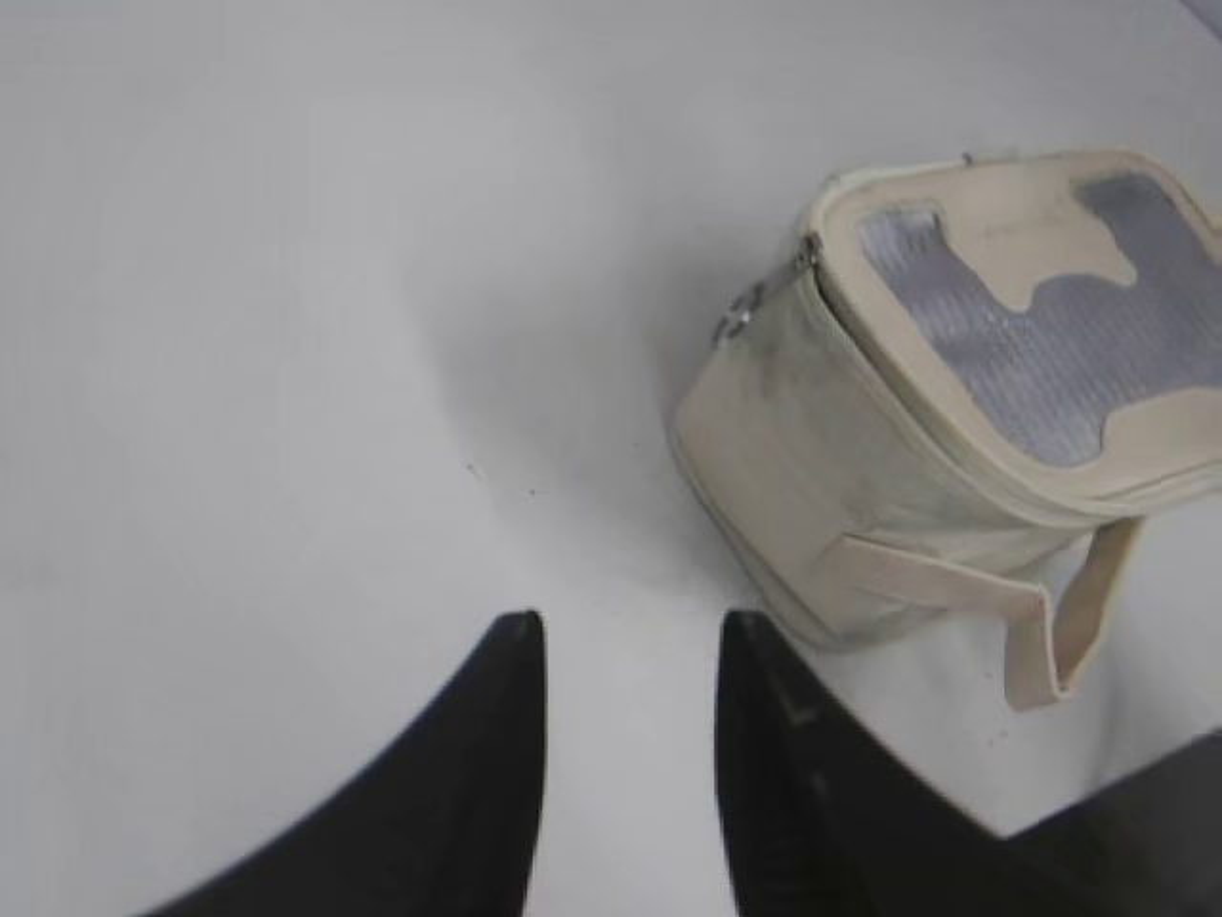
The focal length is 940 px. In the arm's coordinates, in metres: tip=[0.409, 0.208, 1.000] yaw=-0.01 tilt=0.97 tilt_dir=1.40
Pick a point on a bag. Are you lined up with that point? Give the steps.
Bag: at (821, 461)
Where the gripper would land if lowered vertically: (455, 911)
Error right in the picture: about 0.103 m
Error up in the picture: about 0.131 m
Picture right, in the arm's axes = (cos(yaw), sin(yaw)) = (cos(-0.01), sin(-0.01)) = (1.000, -0.010)
Picture up, in the arm's axes = (-sin(yaw), cos(yaw)) = (0.010, 1.000)
Move = error right * picture right + error up * picture up = 0.103 * (1.000, -0.010) + 0.131 * (0.010, 1.000) = (0.104, 0.130) m
Goal = tip + move = (0.409, 0.208) + (0.104, 0.130) = (0.513, 0.338) m
Length of the move = sqrt(0.104^2 + 0.130^2) = 0.166 m
Lined up (within 0.02 m)? 0.166 >= 0.02, so no
